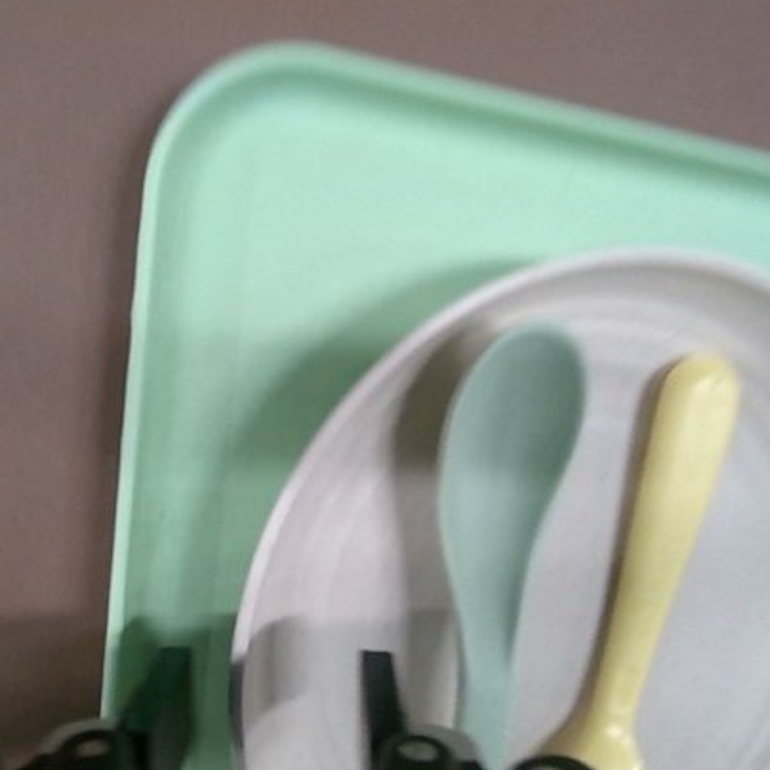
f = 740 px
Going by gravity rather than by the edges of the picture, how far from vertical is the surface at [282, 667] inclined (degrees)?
62°
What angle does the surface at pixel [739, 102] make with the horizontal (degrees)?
0°
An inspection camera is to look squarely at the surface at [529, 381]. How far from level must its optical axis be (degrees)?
80°
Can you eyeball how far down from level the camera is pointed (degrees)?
69°
